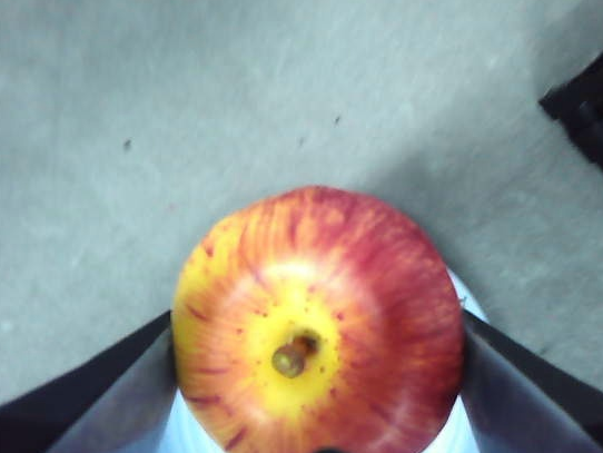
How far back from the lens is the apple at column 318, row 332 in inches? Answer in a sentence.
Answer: The range from the camera to the apple at column 318, row 332 is 4in.
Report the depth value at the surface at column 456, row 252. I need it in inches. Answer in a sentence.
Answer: Measured from the camera, the surface at column 456, row 252 is 12in away.
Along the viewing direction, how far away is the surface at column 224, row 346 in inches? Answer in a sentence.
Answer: From the lens, the surface at column 224, row 346 is about 4in away.
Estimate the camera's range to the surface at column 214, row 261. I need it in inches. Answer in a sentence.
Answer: Seen from the camera, the surface at column 214, row 261 lies at a depth of 4in.
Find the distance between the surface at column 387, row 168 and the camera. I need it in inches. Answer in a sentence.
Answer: The depth of the surface at column 387, row 168 is 12in.
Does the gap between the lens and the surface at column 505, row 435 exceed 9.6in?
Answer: Nope
